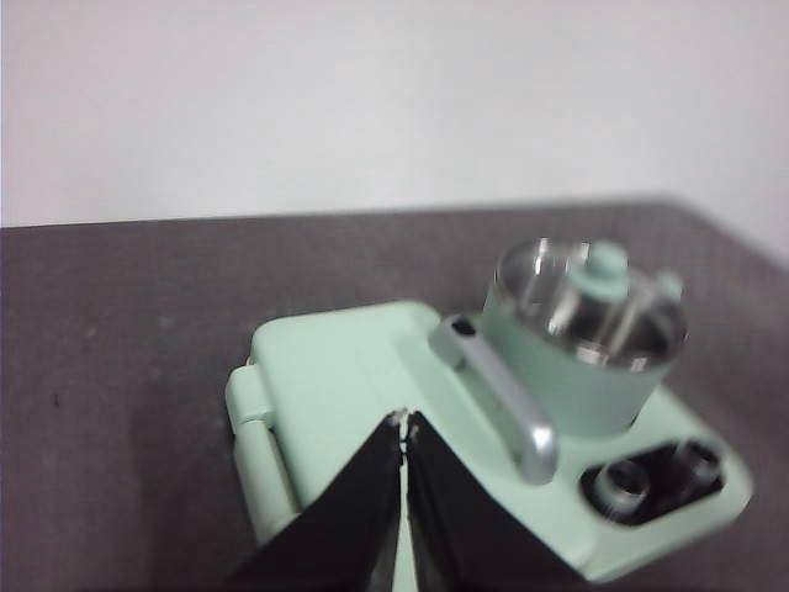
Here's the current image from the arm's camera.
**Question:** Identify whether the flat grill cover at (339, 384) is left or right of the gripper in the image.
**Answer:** Left

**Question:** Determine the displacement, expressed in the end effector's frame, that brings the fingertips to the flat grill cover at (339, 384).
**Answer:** 48 mm left, 133 mm down, 256 mm forward

